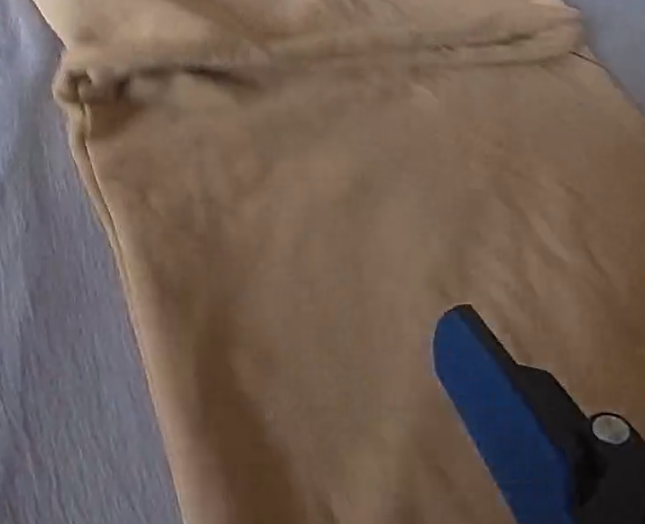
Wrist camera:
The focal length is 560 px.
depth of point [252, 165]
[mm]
265 mm
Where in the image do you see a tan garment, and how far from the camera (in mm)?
[371, 219], 264 mm
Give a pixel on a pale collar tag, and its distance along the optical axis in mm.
not in frame
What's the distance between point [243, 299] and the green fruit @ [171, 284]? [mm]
no green fruit visible
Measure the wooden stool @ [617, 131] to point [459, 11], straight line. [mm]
not found
